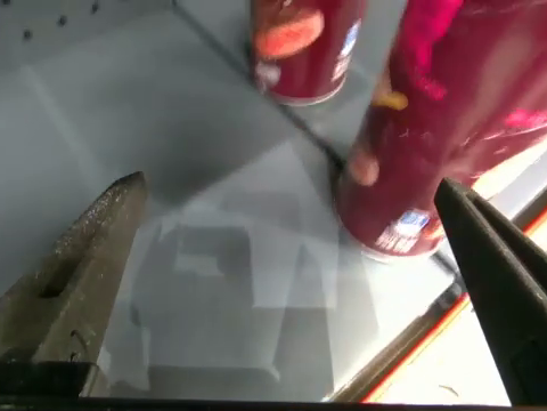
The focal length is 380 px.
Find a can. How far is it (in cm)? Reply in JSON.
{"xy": [304, 29], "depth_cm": 20.3}
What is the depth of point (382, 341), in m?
0.180
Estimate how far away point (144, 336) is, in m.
0.177
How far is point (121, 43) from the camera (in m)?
0.276
